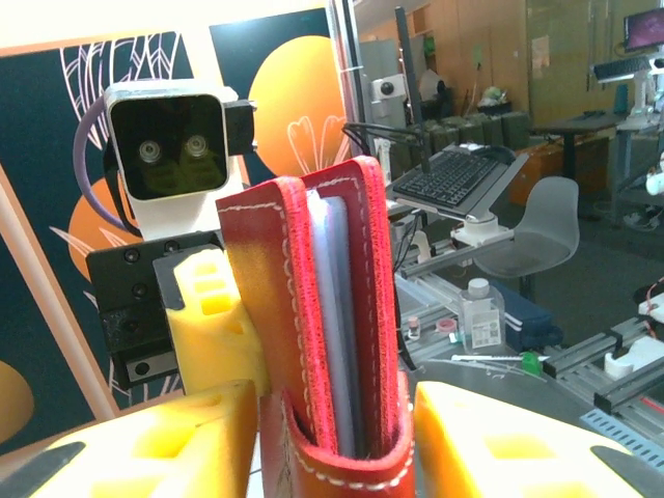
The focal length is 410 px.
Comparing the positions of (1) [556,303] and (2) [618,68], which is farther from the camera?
(2) [618,68]

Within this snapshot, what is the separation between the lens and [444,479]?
0.235 ft

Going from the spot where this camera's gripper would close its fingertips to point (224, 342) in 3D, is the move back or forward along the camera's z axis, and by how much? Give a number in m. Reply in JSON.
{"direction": "forward", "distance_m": 0.020}

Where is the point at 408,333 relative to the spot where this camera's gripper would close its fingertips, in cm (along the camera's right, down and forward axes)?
(19.0, 16.6, 90.8)

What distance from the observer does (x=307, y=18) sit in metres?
0.69

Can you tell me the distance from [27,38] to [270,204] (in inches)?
28.01

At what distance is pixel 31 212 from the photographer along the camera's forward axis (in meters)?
0.63

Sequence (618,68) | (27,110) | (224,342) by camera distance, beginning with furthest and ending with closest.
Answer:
(618,68) > (27,110) > (224,342)

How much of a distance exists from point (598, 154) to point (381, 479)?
4128 millimetres

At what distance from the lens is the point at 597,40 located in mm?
3425

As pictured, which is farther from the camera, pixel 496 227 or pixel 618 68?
pixel 618 68

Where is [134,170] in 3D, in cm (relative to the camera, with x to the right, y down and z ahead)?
(-8.1, -3.3, 16.8)

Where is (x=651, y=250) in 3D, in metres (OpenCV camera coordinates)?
(2.159, -0.005, 2.731)

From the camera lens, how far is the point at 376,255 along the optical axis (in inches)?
2.78

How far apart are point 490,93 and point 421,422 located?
468.3 centimetres

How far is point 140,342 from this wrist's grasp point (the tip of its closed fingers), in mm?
122

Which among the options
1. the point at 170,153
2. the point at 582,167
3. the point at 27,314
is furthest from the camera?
the point at 582,167

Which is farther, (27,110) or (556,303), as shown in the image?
(556,303)

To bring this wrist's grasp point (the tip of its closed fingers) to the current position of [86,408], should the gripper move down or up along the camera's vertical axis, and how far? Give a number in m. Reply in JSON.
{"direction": "down", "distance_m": 0.255}

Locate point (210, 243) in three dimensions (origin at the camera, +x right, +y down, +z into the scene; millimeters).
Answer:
(-55, -4, 187)

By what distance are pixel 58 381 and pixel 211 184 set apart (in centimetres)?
73.3

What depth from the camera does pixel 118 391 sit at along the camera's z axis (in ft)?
2.50

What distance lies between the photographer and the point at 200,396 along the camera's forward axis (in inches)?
3.17

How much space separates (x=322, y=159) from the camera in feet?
2.53

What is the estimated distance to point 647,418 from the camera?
0.66 m

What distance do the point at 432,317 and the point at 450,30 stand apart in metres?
4.16

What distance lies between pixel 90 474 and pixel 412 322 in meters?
1.00
